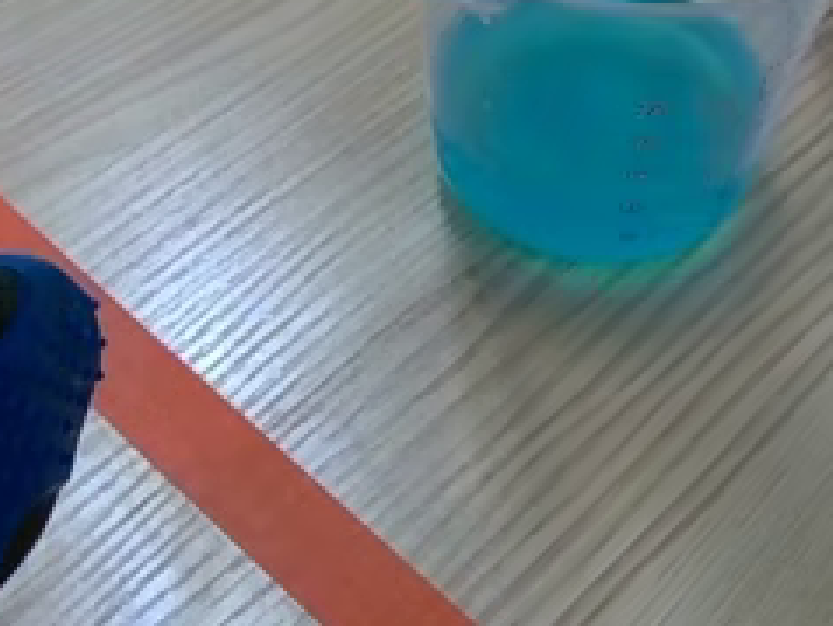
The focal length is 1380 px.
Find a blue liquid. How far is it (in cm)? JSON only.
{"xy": [596, 124], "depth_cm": 27.4}
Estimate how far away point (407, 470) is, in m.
0.274
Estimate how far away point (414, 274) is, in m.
0.306
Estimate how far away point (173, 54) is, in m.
0.346
